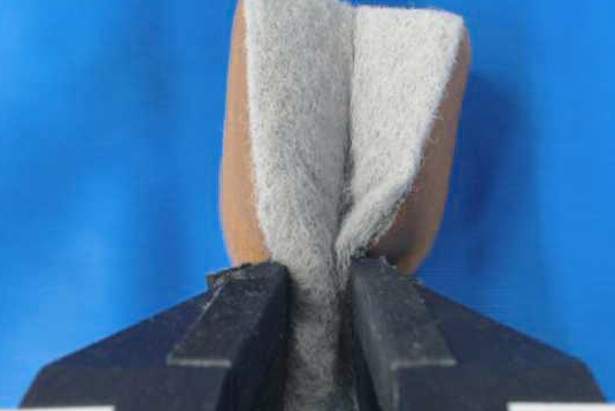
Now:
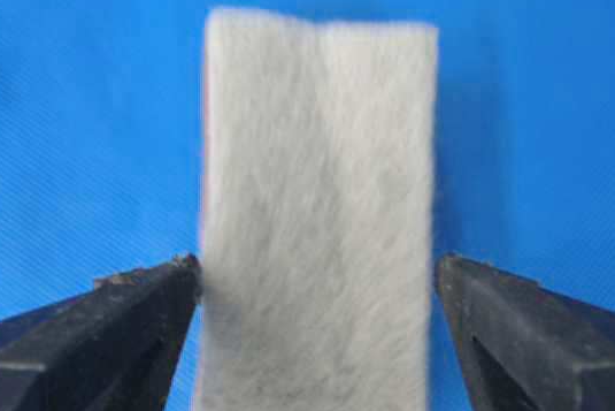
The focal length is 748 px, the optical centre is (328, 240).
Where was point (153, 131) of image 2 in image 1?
[589, 56]
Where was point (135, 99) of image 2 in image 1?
[571, 19]
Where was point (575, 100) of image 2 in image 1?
out of view
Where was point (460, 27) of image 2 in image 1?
out of view
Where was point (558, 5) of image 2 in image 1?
out of view
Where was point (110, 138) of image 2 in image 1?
[540, 58]
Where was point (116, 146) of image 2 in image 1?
[546, 67]
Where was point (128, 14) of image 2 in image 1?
out of view
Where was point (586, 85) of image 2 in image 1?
out of view
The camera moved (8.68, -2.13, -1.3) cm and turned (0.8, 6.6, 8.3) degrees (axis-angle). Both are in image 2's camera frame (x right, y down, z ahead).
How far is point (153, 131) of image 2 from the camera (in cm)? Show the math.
Match in image 1: (589, 56)
Lens distortion: small
Corrected for the turn = (589, 56) rotated by (-0.8, -6.6, -8.3) degrees = (468, 44)
Parallax in x = 468 - 153 = 315 px
Pixels from centre = 468 - 328 = 140 px
Depth = (focal length * move right - pixels from centre * move ahead) / parallax = (748 * 8.68 - 140 * (-1.3)) / 315 = (6492.64 - (-182)) / 315 = 6674.64 / 315 = 21.2 cm
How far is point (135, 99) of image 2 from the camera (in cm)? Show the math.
Match in image 1: (571, 19)
Lens distortion: small
Corrected for the turn = (571, 19) rotated by (-0.8, -6.6, -8.3) degrees = (446, 11)
Parallax in x = 446 - 135 = 311 px
Pixels from centre = 446 - 328 = 118 px
Depth = (focal length * move right - pixels from centre * move ahead) / parallax = (748 * 8.68 - 118 * (-1.3)) / 311 = (6492.64 - (-153.4)) / 311 = 6646.04 / 311 = 21.4 cm
